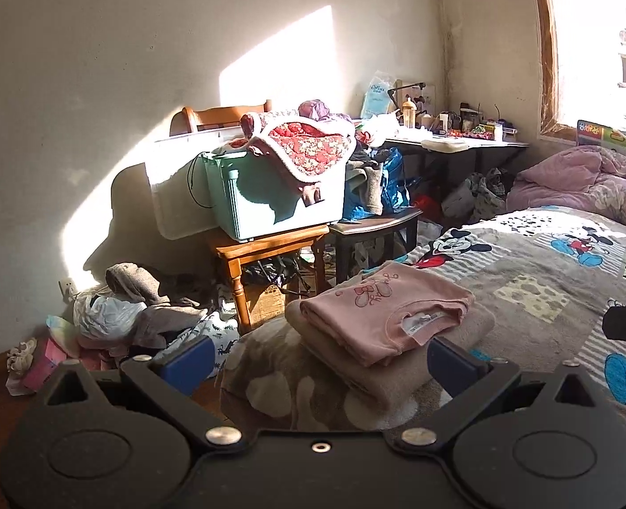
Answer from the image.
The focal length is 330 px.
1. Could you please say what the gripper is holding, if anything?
The gripper doesn't appear to be holding anything, as its jaws are open.
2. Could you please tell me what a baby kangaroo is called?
A joey
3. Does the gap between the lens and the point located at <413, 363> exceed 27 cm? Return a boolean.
True
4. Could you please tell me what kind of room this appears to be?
It appears to be a cluttered, sunlit bedroom.
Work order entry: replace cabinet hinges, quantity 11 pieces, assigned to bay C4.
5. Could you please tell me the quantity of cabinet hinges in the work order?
11 pieces
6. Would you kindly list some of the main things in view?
In view are folded clothes, a patterned bedspread, a light green plastic bin, a wooden chair, a dark stool, a table with bottles, and a pile of clothes and bags on the floor.
